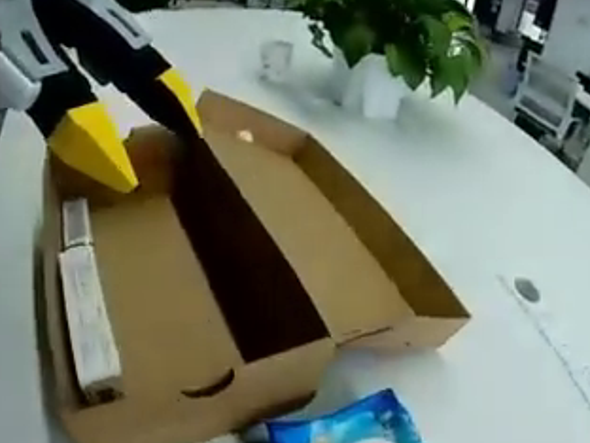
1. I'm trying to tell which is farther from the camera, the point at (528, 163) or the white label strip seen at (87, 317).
the point at (528, 163)
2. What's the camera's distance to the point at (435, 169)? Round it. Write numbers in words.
twenty-five inches
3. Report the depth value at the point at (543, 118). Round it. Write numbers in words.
one hundred four inches
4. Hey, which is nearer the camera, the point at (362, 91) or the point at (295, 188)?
the point at (295, 188)
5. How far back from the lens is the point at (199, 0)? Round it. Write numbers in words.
one hundred ninety-seven inches
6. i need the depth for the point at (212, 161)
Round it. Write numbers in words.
fourteen inches
